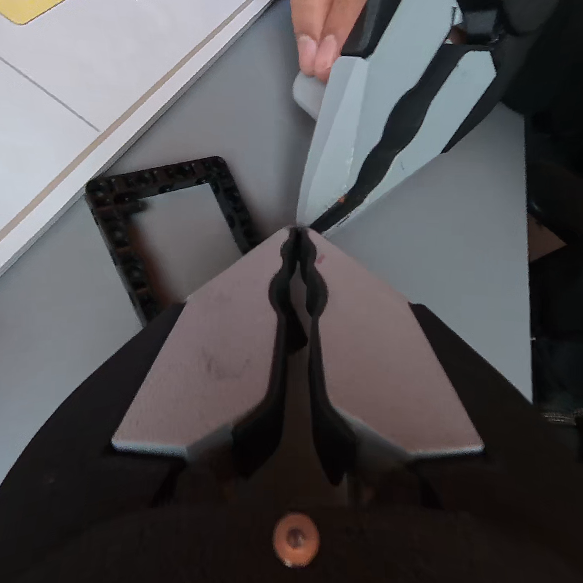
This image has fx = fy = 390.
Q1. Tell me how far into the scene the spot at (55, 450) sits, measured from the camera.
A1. The spot at (55, 450) is at a depth of 0.067 meters.

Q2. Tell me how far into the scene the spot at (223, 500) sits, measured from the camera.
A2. The spot at (223, 500) is at a depth of 0.064 meters.

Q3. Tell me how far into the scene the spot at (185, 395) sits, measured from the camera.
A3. The spot at (185, 395) is at a depth of 0.075 meters.

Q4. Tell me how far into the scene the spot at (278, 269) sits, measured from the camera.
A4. The spot at (278, 269) is at a depth of 0.108 meters.

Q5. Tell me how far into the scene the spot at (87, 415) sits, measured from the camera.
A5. The spot at (87, 415) is at a depth of 0.072 meters.

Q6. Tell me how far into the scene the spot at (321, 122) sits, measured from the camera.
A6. The spot at (321, 122) is at a depth of 0.141 meters.

